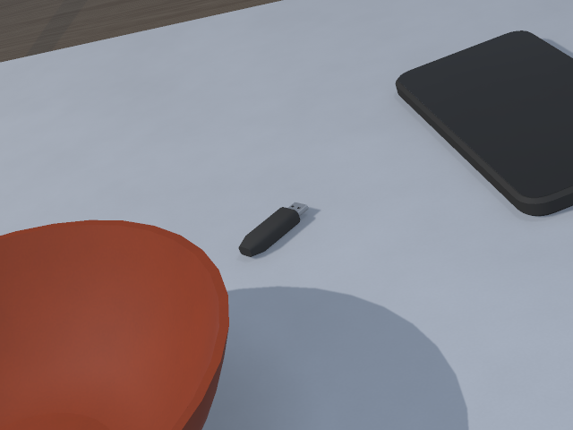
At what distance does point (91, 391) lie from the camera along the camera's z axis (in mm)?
366

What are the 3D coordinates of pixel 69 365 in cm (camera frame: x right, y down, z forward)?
(-7.8, 5.4, 37.4)

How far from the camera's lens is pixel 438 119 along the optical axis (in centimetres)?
46.0

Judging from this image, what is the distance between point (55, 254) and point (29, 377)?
4.5 centimetres

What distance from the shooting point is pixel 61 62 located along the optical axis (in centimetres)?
70.1

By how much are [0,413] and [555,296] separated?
19.7 cm

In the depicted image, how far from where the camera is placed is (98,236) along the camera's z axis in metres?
0.372

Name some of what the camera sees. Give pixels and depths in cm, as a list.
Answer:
- phone (504,116): 44.5 cm

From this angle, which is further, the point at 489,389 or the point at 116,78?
the point at 116,78

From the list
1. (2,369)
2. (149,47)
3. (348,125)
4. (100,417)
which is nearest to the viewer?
(100,417)

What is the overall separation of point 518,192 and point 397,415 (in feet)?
0.372

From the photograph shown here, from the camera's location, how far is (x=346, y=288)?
0.385 meters

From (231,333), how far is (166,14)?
269.7 centimetres

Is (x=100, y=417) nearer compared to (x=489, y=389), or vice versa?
(x=489, y=389)

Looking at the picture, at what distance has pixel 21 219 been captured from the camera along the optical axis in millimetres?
512

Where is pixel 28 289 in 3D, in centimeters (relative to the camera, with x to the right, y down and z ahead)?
(-9.5, 2.8, 38.4)

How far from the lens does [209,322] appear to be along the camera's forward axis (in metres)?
0.321

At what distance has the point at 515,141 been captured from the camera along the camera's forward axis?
42.4cm
